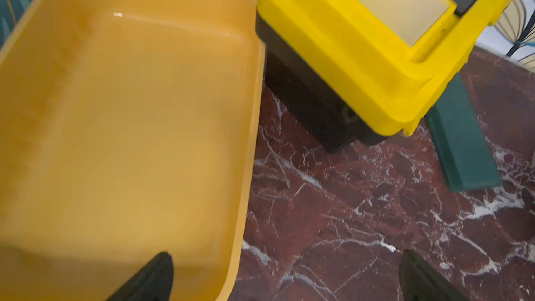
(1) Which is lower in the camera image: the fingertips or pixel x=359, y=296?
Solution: pixel x=359, y=296
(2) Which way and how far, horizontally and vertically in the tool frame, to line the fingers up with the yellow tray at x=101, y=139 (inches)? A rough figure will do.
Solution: 8 inches to the left, then 2 inches down
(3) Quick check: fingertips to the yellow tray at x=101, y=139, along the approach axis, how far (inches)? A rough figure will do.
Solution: 7 inches
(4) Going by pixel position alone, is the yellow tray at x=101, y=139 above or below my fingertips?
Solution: above
